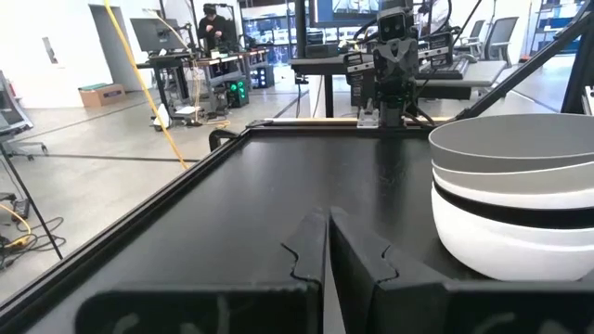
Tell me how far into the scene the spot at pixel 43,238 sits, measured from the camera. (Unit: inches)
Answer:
82.9 in from the camera.
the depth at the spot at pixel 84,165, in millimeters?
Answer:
Roughly 3397 mm from the viewpoint.
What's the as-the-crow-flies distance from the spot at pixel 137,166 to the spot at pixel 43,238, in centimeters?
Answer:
Best guess: 126.5 cm.
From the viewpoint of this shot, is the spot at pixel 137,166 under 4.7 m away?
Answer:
yes
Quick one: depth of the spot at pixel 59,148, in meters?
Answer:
Roughly 4.019 m.
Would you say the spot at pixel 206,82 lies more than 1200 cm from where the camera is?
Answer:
no
